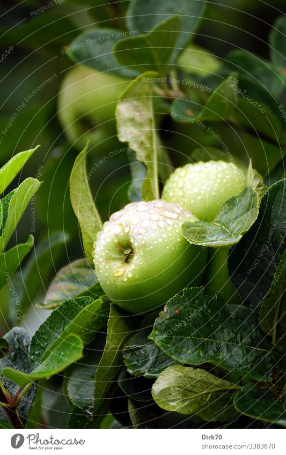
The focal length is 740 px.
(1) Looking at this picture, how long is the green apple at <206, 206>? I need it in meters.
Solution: 0.077
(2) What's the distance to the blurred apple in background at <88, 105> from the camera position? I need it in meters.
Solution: 0.611
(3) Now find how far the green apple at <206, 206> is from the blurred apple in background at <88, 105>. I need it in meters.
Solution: 0.243
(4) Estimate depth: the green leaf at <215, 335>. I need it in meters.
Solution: 0.361
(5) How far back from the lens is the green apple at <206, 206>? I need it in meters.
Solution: 0.400
